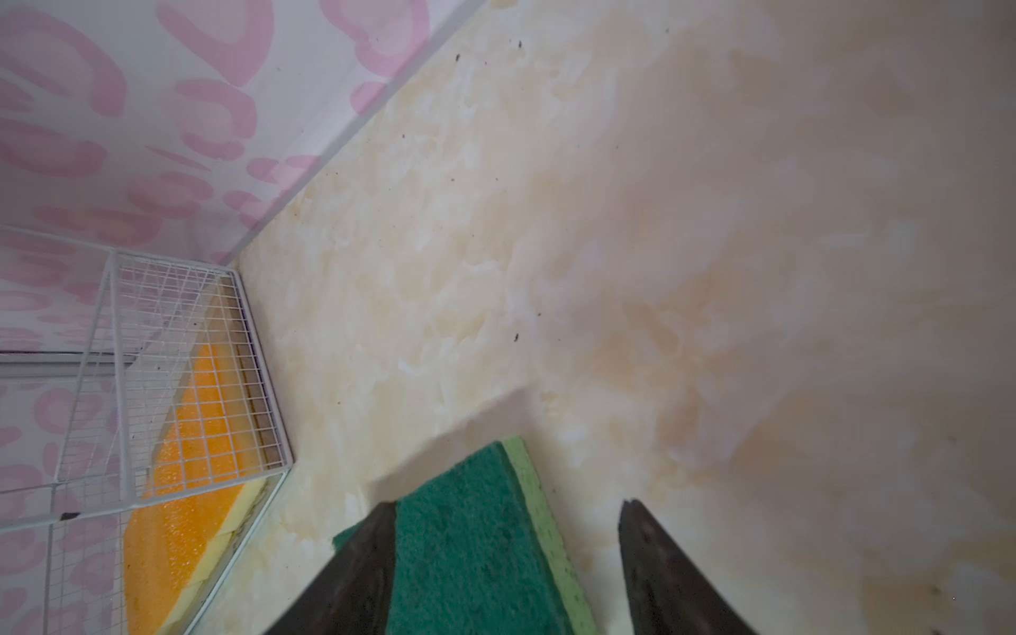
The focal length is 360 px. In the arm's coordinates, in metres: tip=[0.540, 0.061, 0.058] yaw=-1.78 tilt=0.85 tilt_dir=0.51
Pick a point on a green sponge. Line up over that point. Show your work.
Green sponge: pixel (484, 574)
Where the gripper would land: (574, 480)
Gap right in the image ≈ -0.026 m
Gap up in the image ≈ -0.029 m
Image right, in the arm's axes = (cos(yaw), sin(yaw)) = (cos(-1.78), sin(-1.78)) = (-0.208, -0.978)
Image up, in the arm's axes = (-sin(yaw), cos(yaw)) = (0.978, -0.208)
Move = gap right × image right + gap up × image up = -0.026 × (-0.208, -0.978) + (-0.029) × (0.978, -0.208) = (-0.023, 0.031) m
Goal = tip + move = (0.540, 0.061) + (-0.023, 0.031) = (0.517, 0.092) m
Distance to move = √((-0.023)² + 0.031²) = 0.039 m
Lined up to begin with (within 0.02 m)? 0.039 ≥ 0.02, so no
